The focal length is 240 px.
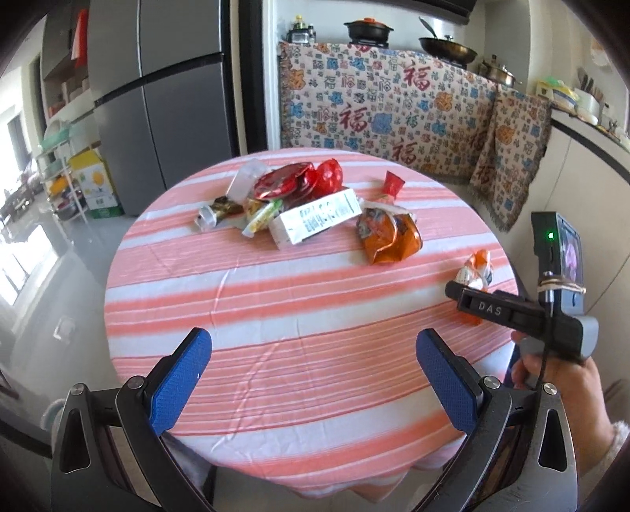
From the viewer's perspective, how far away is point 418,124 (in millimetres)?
809

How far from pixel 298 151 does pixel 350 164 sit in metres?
0.13

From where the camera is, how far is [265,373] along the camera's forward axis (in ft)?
0.59

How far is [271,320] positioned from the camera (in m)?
0.21

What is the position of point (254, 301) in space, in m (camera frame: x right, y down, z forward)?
(-0.053, 0.040, 0.228)

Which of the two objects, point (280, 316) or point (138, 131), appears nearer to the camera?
point (280, 316)

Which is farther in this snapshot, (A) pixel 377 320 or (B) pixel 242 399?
(A) pixel 377 320

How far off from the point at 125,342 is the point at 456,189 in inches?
50.28

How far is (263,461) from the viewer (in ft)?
0.42

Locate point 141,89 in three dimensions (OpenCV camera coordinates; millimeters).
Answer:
(-633, -644, 576)

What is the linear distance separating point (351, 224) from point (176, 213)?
0.27 meters

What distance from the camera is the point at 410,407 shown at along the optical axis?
0.16 metres

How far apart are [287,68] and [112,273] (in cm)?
83.5

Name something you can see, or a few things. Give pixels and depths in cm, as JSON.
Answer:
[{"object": "patterned cloth", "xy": [394, 106], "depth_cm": 76.4}, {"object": "pink-striped cloth", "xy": [276, 315], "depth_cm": 21.9}, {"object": "grey fridge", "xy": [165, 99], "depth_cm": 62.9}]

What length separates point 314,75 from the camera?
683mm

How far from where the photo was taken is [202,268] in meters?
0.26

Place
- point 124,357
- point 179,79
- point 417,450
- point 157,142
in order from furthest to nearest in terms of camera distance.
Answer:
1. point 157,142
2. point 179,79
3. point 124,357
4. point 417,450

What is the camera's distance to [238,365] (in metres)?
0.18
